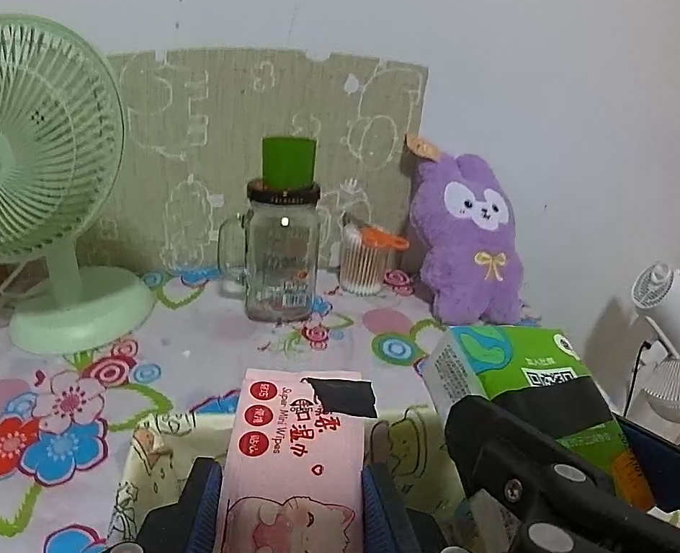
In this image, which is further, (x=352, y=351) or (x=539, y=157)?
(x=539, y=157)

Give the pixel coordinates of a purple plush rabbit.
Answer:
(470, 243)

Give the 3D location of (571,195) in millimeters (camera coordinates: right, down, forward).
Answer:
(375, -144, 644)

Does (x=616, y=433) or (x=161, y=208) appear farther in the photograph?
(x=161, y=208)

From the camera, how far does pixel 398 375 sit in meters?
0.407

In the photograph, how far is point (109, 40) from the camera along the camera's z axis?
421 millimetres

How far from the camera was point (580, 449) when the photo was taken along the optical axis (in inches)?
4.00

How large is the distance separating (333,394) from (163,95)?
0.470 meters

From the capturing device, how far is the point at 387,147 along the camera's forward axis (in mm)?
560

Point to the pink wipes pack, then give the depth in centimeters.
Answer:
(294, 524), 9.9 centimeters

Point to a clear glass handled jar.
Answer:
(279,257)

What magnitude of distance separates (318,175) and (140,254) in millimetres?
254

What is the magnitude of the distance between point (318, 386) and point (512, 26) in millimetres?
596

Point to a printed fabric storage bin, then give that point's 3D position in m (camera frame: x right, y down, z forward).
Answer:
(139,488), at (-0.085, 0.088, 0.159)

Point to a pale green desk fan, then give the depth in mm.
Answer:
(9, 171), 258 mm

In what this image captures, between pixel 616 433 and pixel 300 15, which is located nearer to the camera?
pixel 616 433

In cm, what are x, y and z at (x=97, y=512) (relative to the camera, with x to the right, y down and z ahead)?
(-15.7, 15.0, 22.7)

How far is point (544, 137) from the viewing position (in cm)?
59.4

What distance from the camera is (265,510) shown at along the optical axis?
0.333 ft

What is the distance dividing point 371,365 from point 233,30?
0.408m

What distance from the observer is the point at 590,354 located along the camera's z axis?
2.659 ft

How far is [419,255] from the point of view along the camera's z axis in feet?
1.912
